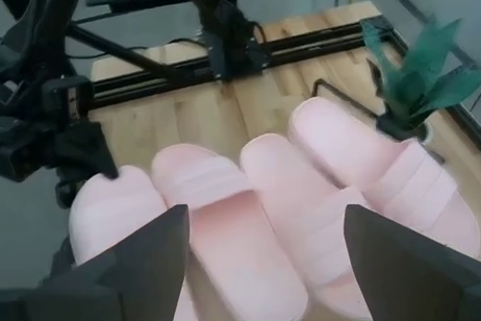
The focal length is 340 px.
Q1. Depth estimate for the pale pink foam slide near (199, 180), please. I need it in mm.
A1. 385

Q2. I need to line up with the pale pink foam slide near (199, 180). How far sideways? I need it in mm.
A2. left: 58

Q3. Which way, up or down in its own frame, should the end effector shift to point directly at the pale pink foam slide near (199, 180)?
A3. down

